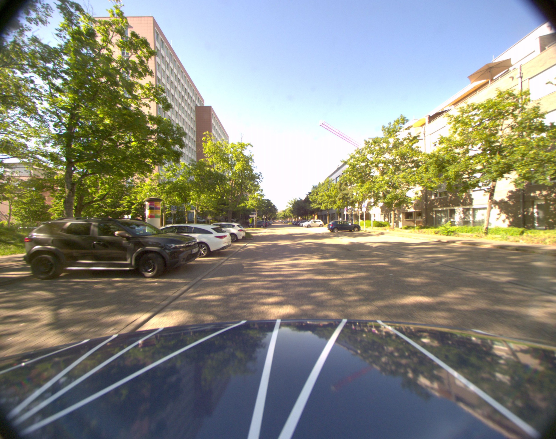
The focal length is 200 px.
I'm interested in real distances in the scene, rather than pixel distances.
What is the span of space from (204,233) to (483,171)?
15797 millimetres

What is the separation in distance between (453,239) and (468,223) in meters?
9.42

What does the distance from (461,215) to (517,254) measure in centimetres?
1405

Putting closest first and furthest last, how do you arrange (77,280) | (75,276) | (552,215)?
(77,280), (75,276), (552,215)

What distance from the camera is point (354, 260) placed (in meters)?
7.81

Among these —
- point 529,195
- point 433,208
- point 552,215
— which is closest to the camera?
point 552,215

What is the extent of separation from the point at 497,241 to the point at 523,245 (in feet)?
4.87

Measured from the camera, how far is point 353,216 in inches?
1679

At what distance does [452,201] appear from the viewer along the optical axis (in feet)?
65.2

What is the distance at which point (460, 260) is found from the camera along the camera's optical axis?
7.37 metres

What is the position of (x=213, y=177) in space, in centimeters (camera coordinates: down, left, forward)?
(-384, 569, 1688)

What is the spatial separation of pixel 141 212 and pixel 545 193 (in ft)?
168

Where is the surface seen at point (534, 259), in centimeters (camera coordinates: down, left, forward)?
(136, -925, 707)

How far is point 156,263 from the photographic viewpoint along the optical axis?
519 centimetres

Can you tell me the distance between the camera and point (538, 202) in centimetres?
1344

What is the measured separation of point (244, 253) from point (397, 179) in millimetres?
15402

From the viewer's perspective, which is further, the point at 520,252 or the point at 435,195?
the point at 435,195

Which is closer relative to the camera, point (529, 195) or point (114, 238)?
point (114, 238)

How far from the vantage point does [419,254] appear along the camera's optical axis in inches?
341

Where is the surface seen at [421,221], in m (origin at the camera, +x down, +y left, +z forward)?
(0.03, -20.32, 27.82)

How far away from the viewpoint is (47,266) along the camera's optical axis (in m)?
5.02

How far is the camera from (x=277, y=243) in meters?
14.6

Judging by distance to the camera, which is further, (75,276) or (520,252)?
(520,252)
